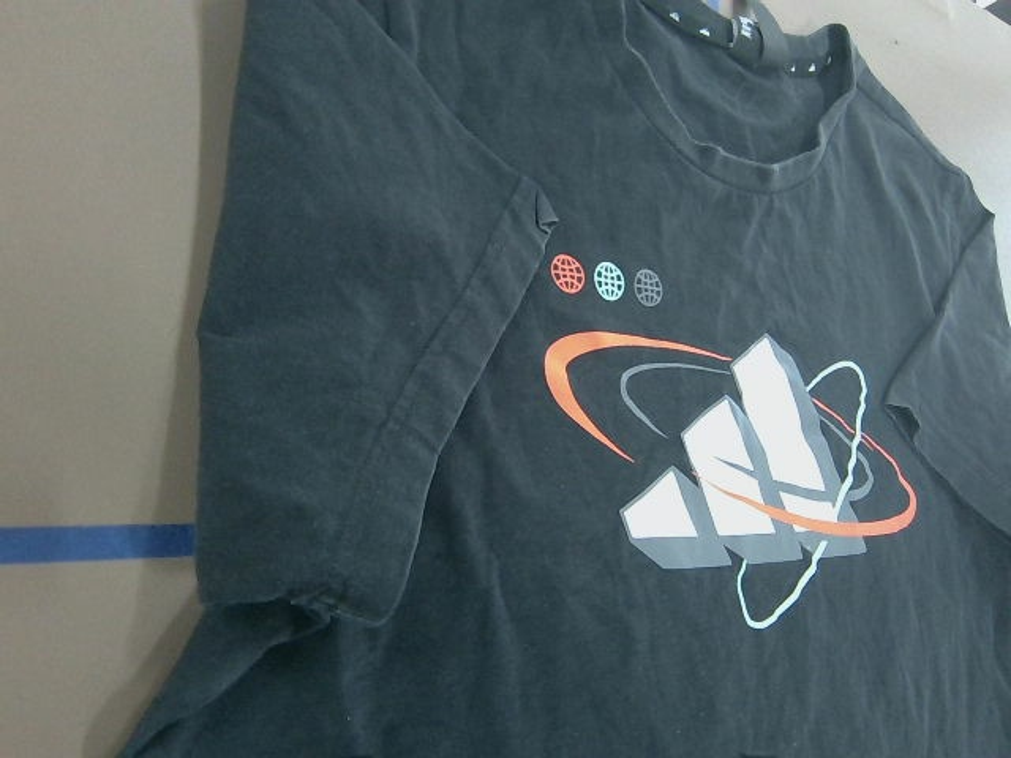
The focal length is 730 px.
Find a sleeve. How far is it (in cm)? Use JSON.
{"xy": [381, 243], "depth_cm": 26.6}
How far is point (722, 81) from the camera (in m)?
0.398
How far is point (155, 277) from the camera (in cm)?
23.3
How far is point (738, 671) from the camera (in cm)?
33.2
